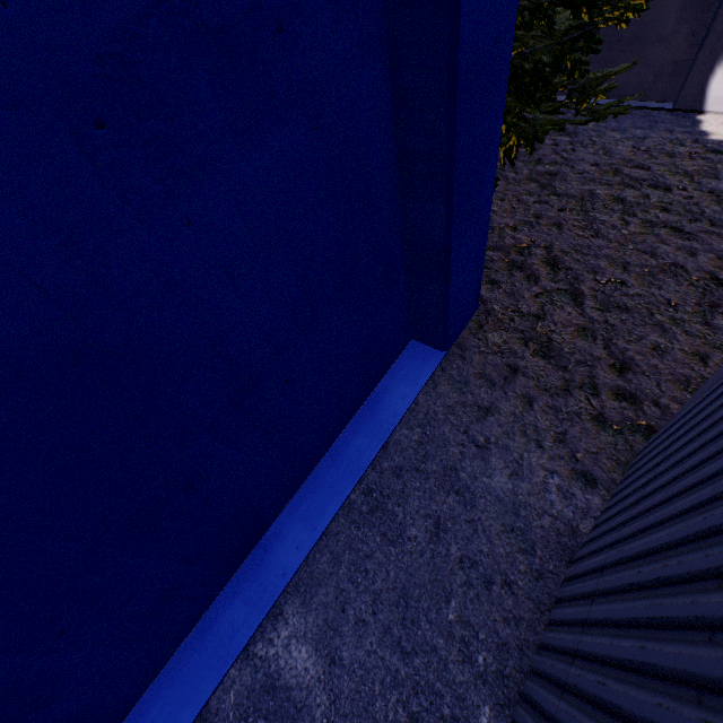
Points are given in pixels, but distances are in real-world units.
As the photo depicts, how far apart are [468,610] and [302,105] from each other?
4019 mm

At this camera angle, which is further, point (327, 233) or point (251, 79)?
point (327, 233)

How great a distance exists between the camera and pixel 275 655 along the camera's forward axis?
3.21 meters

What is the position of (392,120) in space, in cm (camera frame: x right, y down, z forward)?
(24, -185, 277)

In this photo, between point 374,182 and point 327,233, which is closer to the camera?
point 327,233

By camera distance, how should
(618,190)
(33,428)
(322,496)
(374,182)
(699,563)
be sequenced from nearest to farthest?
1. (699,563)
2. (33,428)
3. (374,182)
4. (322,496)
5. (618,190)

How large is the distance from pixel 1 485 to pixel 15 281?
936 mm

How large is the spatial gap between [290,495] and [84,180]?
3297mm

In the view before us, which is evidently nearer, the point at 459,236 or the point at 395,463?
the point at 459,236

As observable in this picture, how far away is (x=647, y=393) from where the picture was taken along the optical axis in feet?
13.1

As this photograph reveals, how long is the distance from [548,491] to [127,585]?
3658mm

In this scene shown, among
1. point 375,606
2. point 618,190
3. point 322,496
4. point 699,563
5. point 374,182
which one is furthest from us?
point 618,190

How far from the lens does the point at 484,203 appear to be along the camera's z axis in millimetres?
3656

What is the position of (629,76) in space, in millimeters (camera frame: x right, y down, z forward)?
(5445, -5789, 7336)

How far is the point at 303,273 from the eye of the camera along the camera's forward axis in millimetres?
2654

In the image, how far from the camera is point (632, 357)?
4289mm

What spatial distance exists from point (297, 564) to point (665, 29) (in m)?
10.6

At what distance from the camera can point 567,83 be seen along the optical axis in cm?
552

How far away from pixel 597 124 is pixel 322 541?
924 cm

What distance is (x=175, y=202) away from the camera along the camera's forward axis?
173 cm

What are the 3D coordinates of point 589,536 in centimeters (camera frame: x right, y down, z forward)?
(205, 157, 326)

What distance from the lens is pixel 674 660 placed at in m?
1.30

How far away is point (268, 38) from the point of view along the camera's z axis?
69.9 inches
